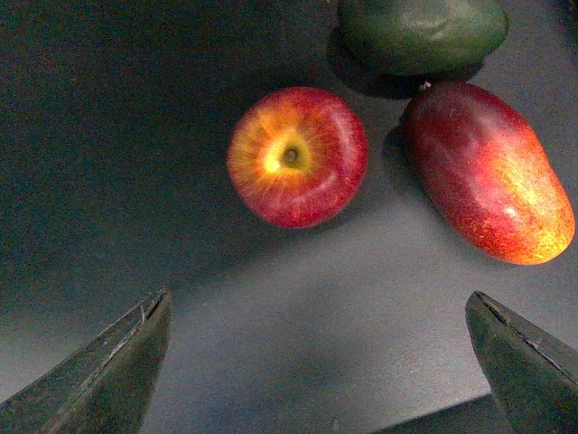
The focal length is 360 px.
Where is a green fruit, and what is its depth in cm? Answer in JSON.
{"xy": [398, 36], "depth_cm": 19.3}
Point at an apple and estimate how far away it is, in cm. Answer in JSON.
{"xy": [298, 153], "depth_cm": 18.3}
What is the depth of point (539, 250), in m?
0.189
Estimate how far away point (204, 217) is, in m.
0.256
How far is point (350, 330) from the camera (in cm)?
24.4
